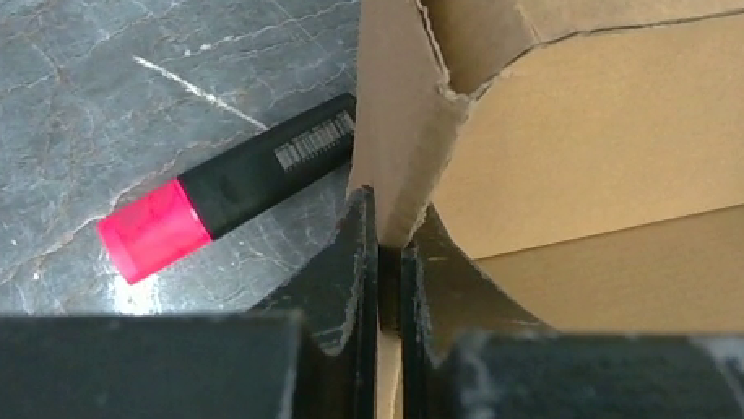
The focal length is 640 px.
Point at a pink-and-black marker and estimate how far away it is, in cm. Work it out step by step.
Pixel: (241, 182)
Edges: (219, 155), (252, 214)
Apparent size = sqrt((252 - 219)**2 + (214 - 155)**2) = 68 px
Actual size ~ 2.5 cm
Depth = focal length * actual size / apparent size = 640 * 2.5 / 68 = 23.5 cm
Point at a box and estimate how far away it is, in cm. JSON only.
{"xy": [631, 137], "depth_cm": 23.1}
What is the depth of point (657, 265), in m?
0.262
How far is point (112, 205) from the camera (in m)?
0.237
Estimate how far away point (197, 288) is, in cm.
24.0
